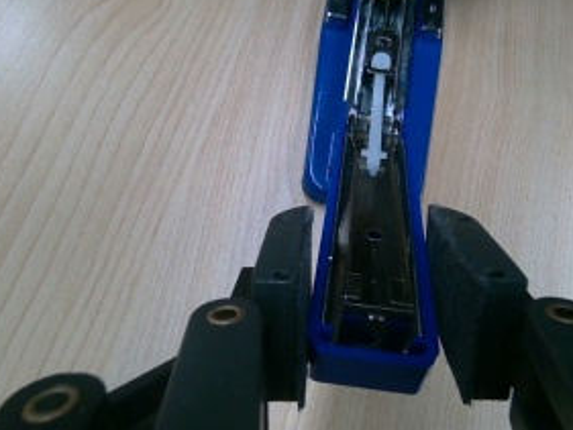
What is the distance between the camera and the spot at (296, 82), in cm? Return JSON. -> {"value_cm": 20.7}
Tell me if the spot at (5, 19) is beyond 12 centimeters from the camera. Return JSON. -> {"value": true}
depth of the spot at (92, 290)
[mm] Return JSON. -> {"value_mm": 177}
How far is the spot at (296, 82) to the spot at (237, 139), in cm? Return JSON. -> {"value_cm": 4.0}
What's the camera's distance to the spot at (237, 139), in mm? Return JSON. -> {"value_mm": 198}
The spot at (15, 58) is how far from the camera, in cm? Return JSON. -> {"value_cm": 22.2}
